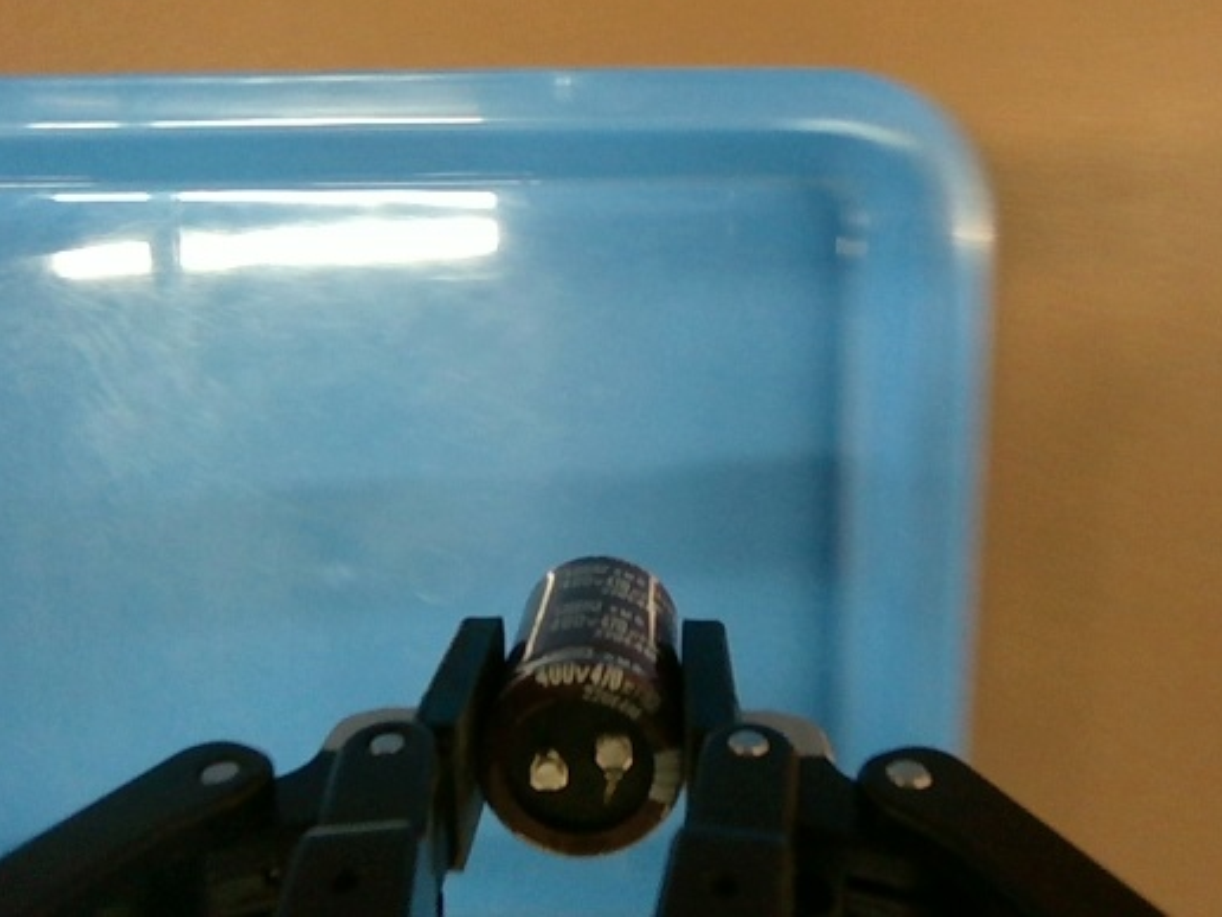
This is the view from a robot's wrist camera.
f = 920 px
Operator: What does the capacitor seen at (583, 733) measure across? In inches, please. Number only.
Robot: 1.1
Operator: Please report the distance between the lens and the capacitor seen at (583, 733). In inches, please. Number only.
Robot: 5.1
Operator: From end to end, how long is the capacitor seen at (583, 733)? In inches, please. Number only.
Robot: 2.0
